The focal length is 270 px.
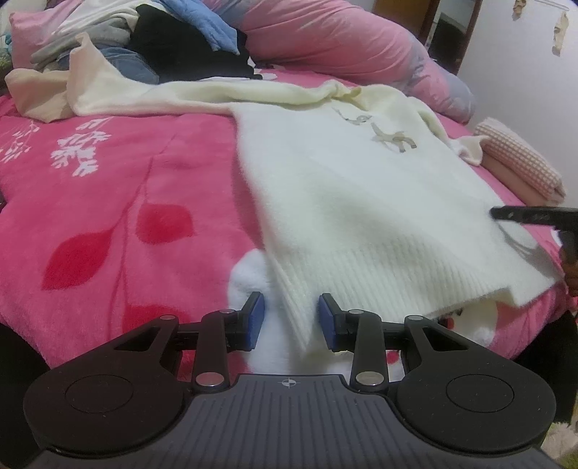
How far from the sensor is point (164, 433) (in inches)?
1.61

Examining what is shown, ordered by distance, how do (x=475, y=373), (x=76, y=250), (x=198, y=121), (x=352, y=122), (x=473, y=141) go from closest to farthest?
(x=475, y=373) < (x=76, y=250) < (x=198, y=121) < (x=352, y=122) < (x=473, y=141)

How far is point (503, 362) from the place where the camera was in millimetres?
54

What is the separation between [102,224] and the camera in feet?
0.502

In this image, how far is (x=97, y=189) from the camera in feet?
0.576

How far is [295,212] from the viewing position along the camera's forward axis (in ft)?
0.532

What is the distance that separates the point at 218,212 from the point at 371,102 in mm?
475

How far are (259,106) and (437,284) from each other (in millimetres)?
319

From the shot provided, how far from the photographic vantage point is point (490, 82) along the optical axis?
128.0 centimetres

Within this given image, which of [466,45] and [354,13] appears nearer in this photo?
[354,13]

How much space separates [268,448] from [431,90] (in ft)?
3.741

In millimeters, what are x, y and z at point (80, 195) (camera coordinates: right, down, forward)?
(-167, -33, 166)

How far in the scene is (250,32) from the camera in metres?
0.559

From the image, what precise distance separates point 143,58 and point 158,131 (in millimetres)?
256

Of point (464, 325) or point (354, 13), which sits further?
point (354, 13)

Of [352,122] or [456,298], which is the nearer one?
[456,298]

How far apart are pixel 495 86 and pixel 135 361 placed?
2.158 metres

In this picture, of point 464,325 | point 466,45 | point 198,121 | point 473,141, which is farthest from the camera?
point 466,45

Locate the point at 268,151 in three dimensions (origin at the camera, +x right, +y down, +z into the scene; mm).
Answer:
(-18, -70, 214)

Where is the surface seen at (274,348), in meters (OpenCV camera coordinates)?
(-0.008, 0.056, 0.127)

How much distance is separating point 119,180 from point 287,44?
0.650 meters

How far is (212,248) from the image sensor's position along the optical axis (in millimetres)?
166

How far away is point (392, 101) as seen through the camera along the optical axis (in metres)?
0.495
